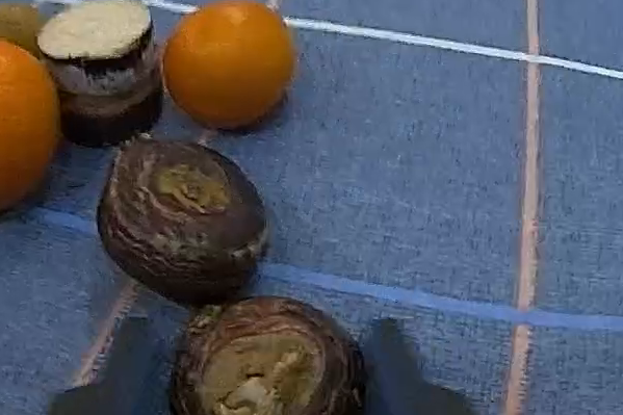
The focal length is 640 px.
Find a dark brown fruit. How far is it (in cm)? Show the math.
Pixel: (180, 218)
Edges: (105, 182), (261, 260)
Apparent size = √((261 - 105)² + (260 - 182)²) = 174 px
Actual size ≈ 3.7 cm
Depth = focal length · actual size / apparent size = 640 · 3.7 / 174 = 13.6 cm
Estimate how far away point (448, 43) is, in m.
0.195
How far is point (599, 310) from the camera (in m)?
0.128
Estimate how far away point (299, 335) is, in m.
0.110
